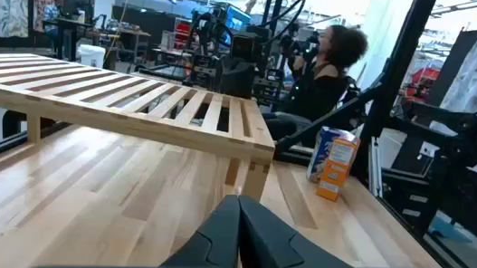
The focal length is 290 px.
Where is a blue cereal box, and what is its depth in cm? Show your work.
Location: (329, 133)
Endpoints: (307, 174), (336, 129)
Apparent span = sqrt((336 - 307)**2 + (174 - 129)**2) = 54 px
Physical span ~ 12.1 cm
Depth = focal length * physical span / apparent span = 290 * 12.1 / 54 = 65.0 cm
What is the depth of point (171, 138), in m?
0.268
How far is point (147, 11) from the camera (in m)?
4.189
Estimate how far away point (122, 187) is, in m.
0.478
